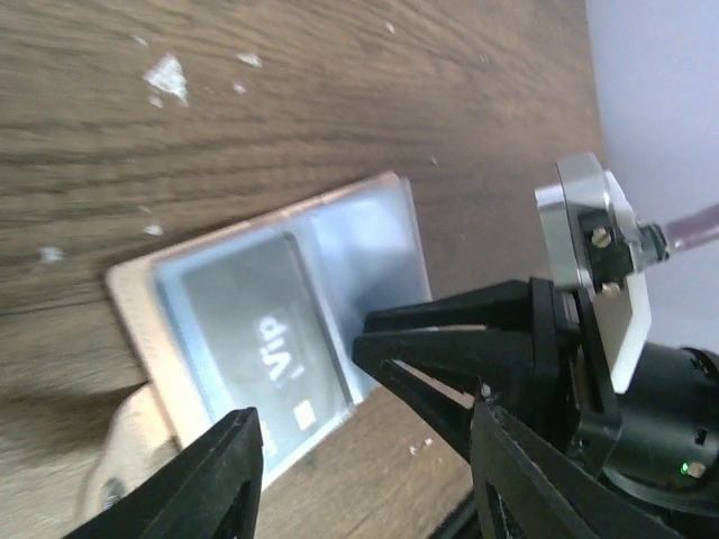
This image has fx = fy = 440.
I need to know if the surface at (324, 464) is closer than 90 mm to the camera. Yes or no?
no

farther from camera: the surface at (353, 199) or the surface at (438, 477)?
surface at (438, 477)

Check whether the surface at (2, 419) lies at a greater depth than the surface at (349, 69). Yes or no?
no

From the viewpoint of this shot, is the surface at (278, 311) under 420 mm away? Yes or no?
yes

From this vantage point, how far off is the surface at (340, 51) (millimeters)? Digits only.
237

